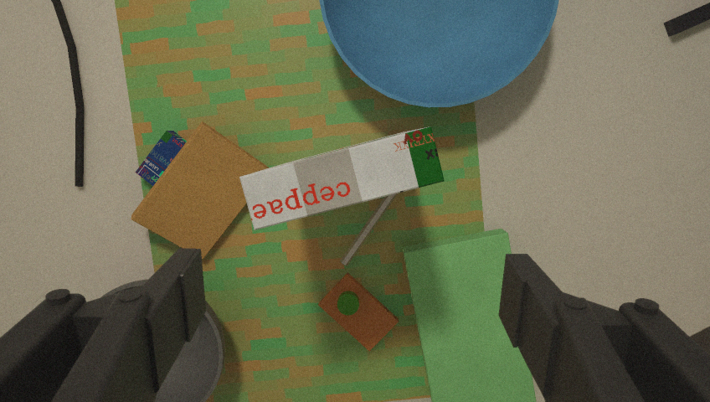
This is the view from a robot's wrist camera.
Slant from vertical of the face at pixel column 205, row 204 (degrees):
66°
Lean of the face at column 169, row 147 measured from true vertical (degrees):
90°
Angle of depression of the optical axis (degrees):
84°
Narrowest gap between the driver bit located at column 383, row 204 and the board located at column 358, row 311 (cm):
0.7 cm
